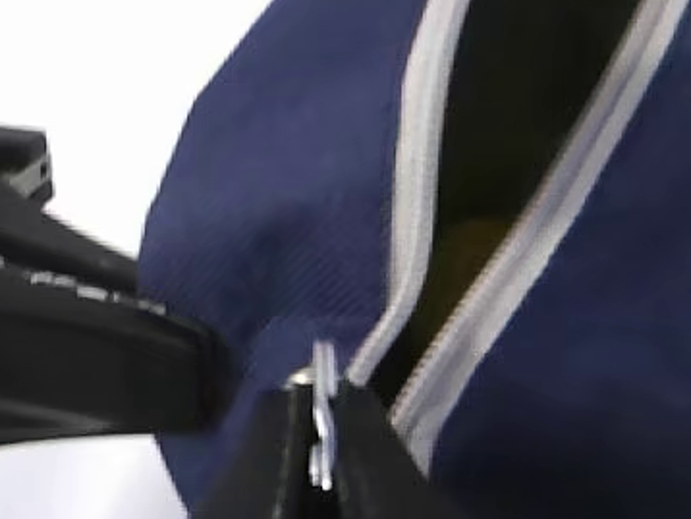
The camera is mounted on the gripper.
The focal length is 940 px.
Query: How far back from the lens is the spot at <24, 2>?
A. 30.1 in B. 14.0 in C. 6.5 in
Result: A.
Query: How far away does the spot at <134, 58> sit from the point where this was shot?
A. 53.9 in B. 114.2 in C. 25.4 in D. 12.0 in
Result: C.
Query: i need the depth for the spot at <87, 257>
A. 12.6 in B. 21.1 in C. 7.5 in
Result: C.
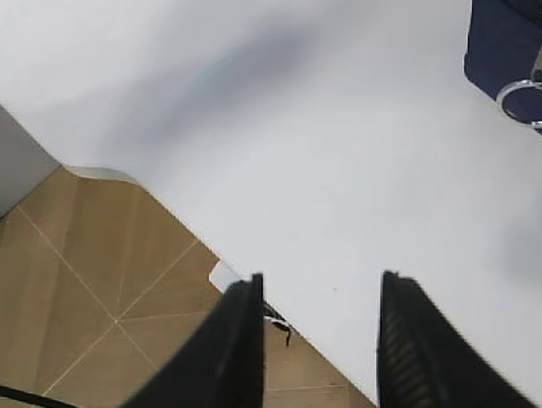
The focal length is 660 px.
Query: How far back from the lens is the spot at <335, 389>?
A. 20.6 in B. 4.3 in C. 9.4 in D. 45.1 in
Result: D.
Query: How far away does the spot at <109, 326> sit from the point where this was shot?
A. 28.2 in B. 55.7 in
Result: B.
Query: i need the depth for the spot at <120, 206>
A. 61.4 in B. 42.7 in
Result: A.
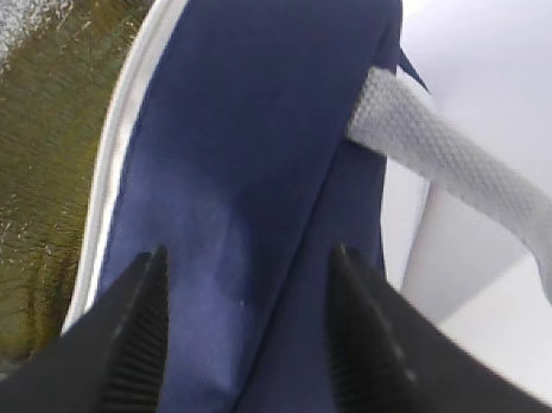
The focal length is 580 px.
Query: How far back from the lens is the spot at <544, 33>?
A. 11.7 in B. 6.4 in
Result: A.
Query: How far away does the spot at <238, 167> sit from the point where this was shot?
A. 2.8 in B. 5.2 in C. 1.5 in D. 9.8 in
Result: B.
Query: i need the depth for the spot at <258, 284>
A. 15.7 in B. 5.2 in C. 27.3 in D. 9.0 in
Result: B.
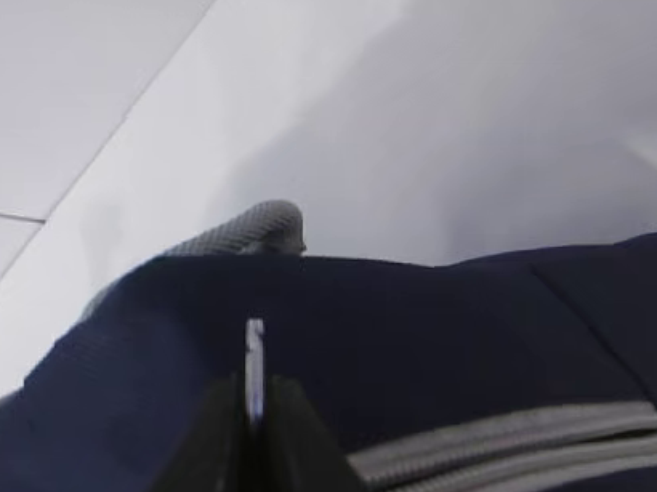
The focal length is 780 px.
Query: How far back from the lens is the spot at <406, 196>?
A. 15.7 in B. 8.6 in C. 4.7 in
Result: A.
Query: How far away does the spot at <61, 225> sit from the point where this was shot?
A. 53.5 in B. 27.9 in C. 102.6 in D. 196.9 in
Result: B.
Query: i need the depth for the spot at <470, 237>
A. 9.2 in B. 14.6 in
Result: B.
